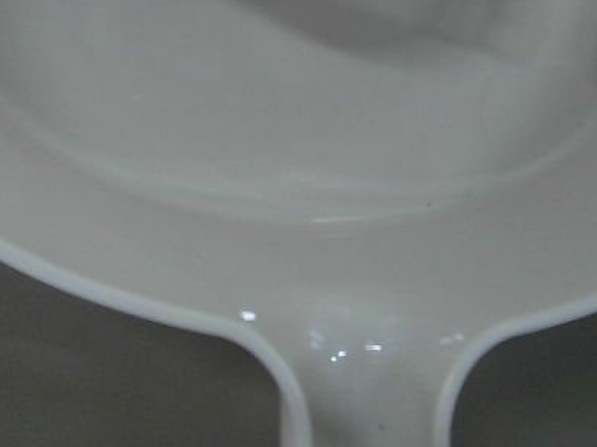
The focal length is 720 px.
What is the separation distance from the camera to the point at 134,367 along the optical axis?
194 mm

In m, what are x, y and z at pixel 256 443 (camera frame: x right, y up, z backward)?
(-0.011, -0.060, -0.201)

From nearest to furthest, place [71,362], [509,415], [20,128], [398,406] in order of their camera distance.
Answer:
[398,406]
[20,128]
[71,362]
[509,415]

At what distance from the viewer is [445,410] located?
142mm

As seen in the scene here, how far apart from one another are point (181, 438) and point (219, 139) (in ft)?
0.27

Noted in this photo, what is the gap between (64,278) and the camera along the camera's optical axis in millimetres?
129

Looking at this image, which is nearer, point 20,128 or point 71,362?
point 20,128

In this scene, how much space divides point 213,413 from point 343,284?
0.07 meters

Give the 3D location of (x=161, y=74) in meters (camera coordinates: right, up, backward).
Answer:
(-0.034, 0.037, -0.177)

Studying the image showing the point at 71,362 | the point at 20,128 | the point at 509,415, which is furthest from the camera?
the point at 509,415

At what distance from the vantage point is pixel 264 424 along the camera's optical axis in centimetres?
20.0

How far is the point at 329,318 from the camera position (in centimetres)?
14.4

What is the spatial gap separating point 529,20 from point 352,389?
0.11 metres

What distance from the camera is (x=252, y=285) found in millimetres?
148

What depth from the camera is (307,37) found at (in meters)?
0.18

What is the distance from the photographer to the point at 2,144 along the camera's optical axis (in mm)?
159

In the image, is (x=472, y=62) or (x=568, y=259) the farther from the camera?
(x=472, y=62)

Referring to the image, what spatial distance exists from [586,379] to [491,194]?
0.07 meters

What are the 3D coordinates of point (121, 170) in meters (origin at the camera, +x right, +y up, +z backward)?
(-0.043, 0.013, -0.175)

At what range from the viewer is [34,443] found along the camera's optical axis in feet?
0.64

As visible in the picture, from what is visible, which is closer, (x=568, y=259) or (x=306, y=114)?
(x=568, y=259)

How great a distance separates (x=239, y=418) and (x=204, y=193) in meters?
0.06

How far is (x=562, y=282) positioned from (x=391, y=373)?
0.04m
